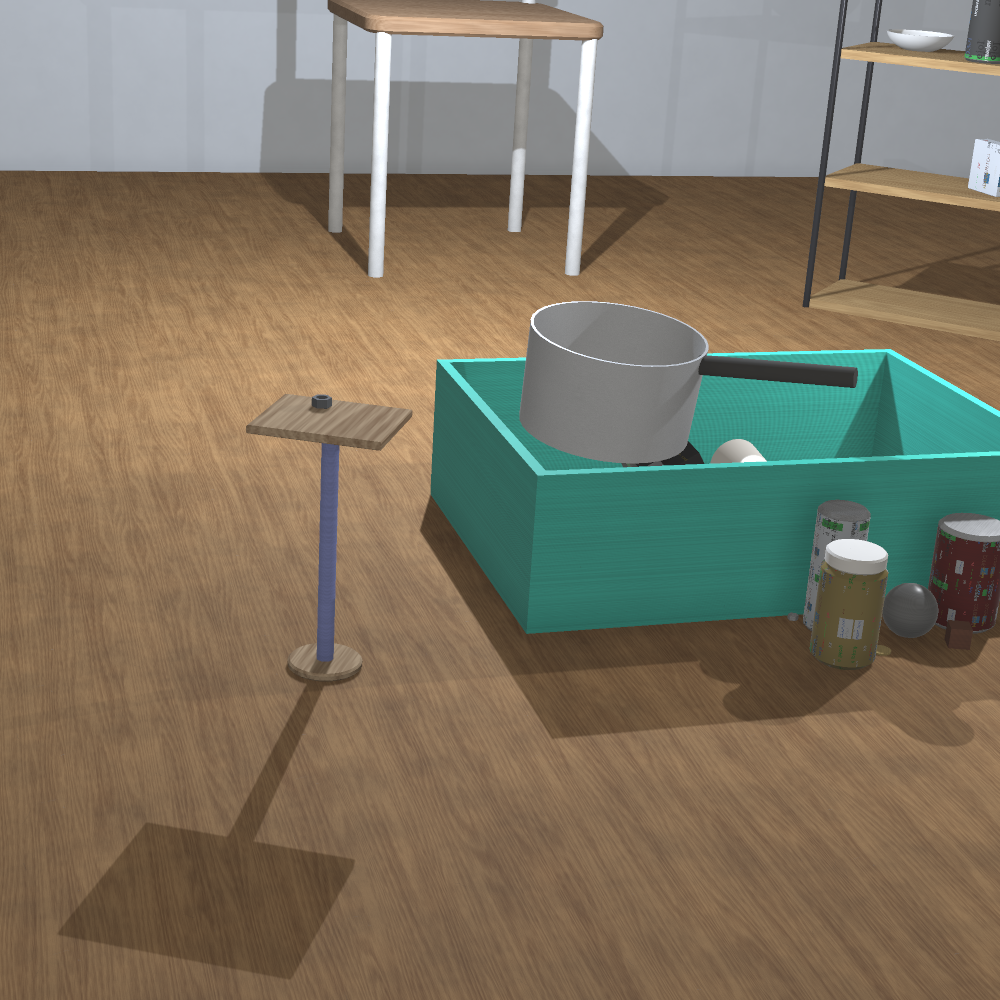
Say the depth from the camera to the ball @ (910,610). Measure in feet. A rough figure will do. About 6 ft.
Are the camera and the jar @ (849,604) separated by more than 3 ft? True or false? True.
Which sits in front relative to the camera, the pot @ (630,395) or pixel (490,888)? Pixel (490,888).
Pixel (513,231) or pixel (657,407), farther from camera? Pixel (513,231).
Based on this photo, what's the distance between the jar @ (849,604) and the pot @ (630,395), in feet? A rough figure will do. About 1 ft.
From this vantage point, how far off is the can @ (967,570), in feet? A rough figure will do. About 6 ft.
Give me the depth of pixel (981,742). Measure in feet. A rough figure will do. About 5 ft.
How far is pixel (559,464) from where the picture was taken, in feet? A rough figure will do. About 7 ft.
